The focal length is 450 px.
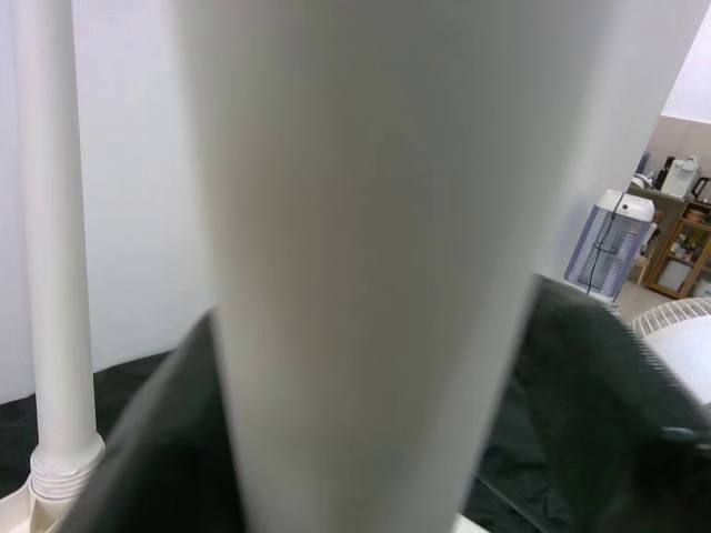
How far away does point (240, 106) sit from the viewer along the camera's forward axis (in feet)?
0.201

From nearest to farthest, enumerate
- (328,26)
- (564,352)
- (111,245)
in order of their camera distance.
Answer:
1. (328,26)
2. (564,352)
3. (111,245)

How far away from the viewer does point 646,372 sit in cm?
6.4

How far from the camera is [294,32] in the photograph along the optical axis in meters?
0.052

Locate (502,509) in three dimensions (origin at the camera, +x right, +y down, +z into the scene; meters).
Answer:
(0.159, 0.270, 0.498)

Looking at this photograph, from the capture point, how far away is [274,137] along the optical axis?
0.186 ft

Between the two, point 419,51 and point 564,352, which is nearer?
point 419,51

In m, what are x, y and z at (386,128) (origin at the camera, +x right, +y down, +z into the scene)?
(0.003, -0.016, 0.052)

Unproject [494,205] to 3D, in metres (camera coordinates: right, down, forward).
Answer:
(0.018, -0.008, 0.061)

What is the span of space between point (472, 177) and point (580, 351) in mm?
35

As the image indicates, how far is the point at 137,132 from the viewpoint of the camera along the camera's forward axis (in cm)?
48.0

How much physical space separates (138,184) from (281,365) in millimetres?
505

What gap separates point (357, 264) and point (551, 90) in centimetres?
3.7

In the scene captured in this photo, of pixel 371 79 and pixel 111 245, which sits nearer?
pixel 371 79

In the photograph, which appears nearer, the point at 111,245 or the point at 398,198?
the point at 398,198

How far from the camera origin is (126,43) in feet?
1.472

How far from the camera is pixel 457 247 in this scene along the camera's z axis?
2.44 inches

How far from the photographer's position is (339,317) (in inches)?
2.37

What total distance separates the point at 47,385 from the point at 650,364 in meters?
0.409

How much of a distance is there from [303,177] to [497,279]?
36 mm

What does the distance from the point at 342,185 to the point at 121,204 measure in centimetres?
51.6

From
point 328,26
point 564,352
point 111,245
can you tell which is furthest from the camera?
point 111,245

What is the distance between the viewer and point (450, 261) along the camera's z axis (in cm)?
6.3
